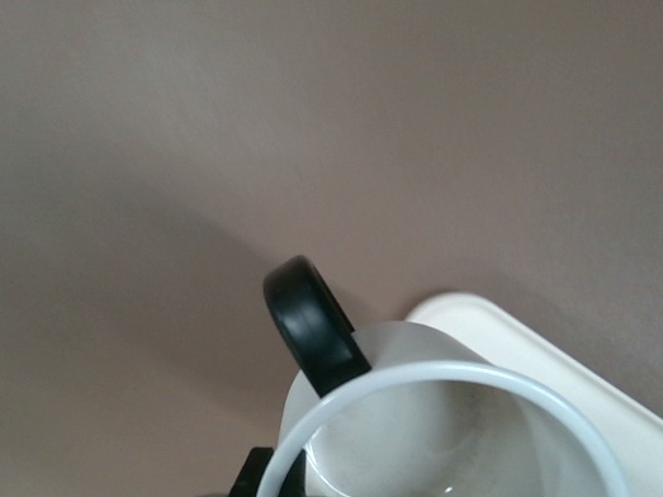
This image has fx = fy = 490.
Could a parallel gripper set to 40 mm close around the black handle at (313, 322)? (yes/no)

Yes.

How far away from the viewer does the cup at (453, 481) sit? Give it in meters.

0.196 m.

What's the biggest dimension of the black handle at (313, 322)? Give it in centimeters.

3.5 cm.

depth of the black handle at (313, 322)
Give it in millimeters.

123 mm.

